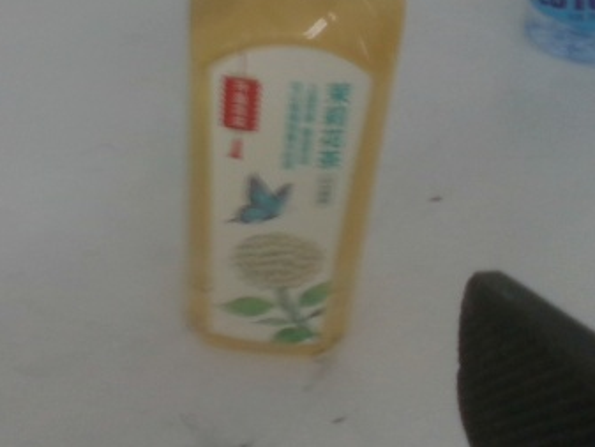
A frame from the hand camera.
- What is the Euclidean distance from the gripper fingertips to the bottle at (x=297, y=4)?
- About 0.110m.
